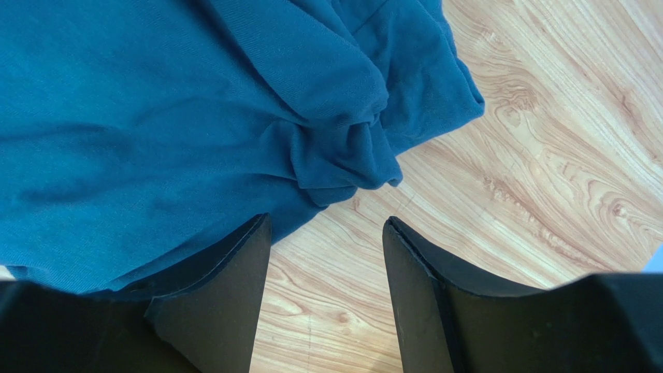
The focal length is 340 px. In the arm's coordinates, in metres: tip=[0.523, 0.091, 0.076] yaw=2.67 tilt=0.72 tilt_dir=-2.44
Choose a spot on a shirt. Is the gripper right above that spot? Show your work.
Shirt: at (156, 116)
Where the gripper would land: (310, 208)
Gap right in the image ~ -0.067 m
Gap up in the image ~ 0.048 m
Image right, in the arm's axes = (cos(yaw), sin(yaw)) = (cos(2.67), sin(2.67)) = (-0.891, 0.454)
Image up, in the arm's axes = (-sin(yaw), cos(yaw)) = (-0.454, -0.891)
Move = gap right * image right + gap up * image up = -0.067 * (-0.891, 0.454) + 0.048 * (-0.454, -0.891) = (0.038, -0.073) m
Target = tip + move = (0.523, 0.091) + (0.038, -0.073) = (0.561, 0.018) m
Length of the move = sqrt(0.038**2 + (-0.073)**2) = 0.082 m
Lined up (within 0.02 m)? 0.082 >= 0.02, so no
